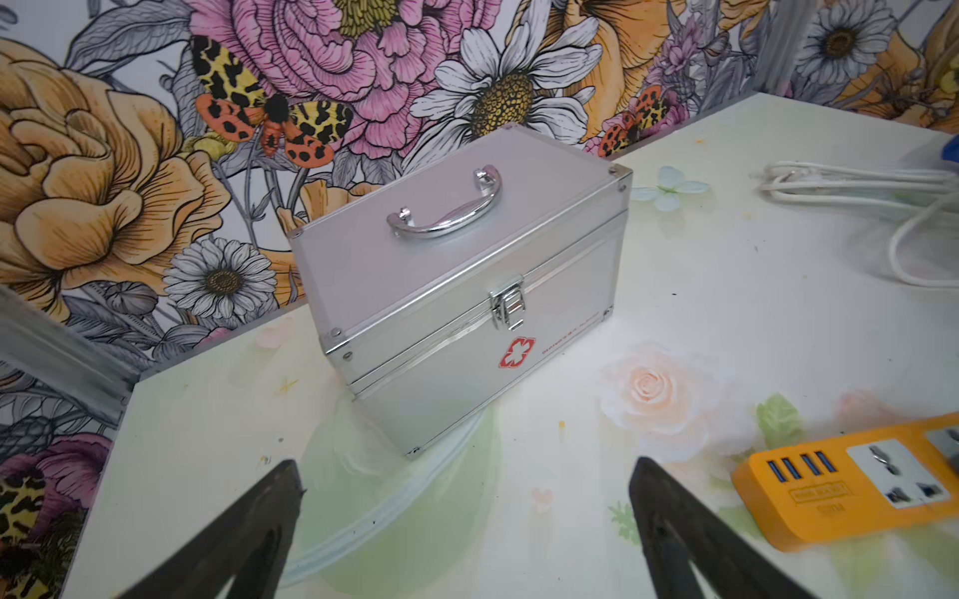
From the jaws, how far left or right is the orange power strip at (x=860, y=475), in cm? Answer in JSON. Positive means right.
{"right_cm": 25.0}

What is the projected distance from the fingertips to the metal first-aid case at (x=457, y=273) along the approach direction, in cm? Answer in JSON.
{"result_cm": 13.5}

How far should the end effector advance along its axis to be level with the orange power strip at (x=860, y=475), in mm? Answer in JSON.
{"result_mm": 79}

